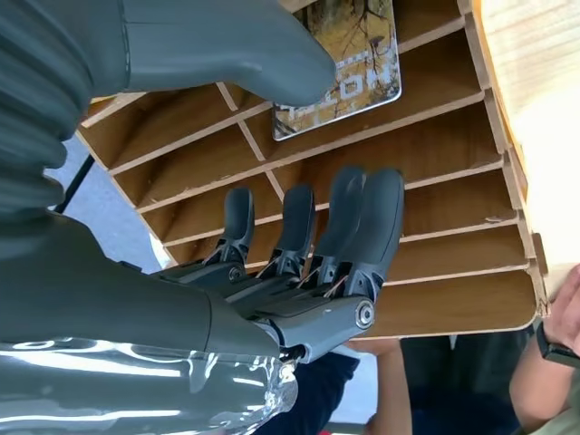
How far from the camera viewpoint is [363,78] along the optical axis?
144 millimetres

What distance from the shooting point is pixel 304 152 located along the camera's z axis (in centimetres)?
17.8

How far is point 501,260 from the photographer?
0.589ft

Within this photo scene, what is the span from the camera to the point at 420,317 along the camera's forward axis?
0.221m

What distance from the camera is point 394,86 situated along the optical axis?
13.5 cm

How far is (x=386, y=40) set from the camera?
0.140 meters
